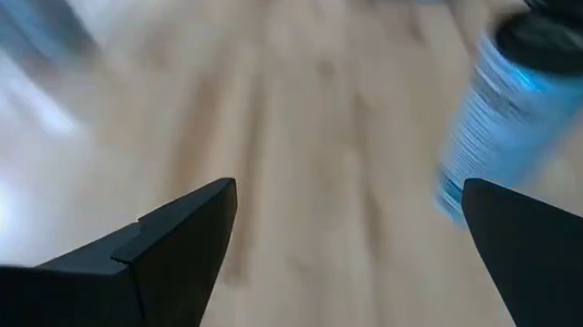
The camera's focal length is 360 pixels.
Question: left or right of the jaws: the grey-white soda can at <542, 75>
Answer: Right

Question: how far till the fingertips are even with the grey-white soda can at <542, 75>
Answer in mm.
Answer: Roughly 53 mm

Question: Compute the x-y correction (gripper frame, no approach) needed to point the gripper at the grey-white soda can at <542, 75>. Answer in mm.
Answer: Right 84 mm, up 28 mm

